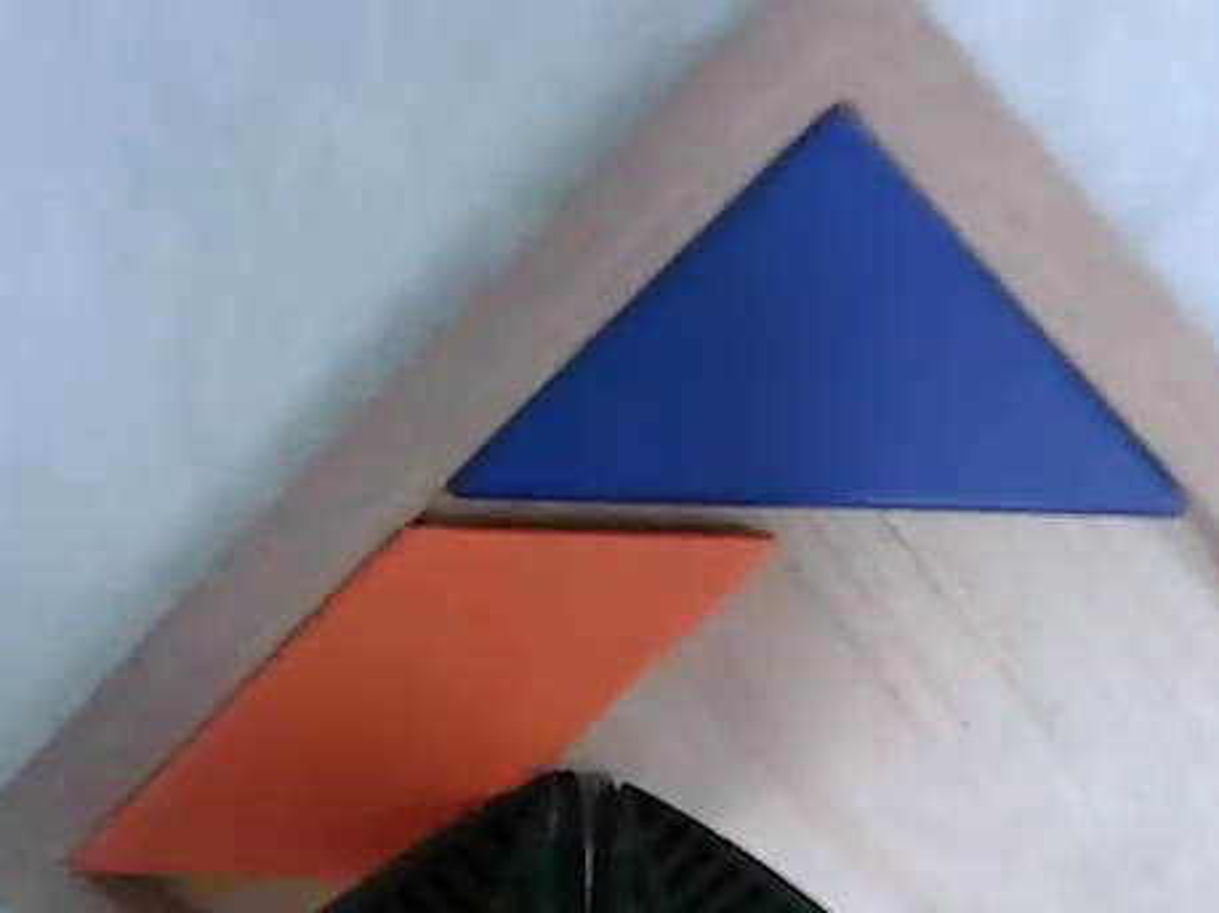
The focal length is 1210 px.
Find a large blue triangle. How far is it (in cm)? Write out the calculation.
Position in the image: (829, 347)
Edge pixels: (818, 504), (826, 115)
Apparent size = √((826 - 818)² + (504 - 115)²) = 389 px
Real size ≈ 3.7 cm
Depth = focal length × real size / apparent size = 1210 × 3.7 / 389 = 11.5 cm
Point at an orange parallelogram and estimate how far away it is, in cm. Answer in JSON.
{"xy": [432, 690], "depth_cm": 12.9}
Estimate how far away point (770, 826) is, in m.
0.135
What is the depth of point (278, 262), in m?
0.120
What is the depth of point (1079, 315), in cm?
11.9
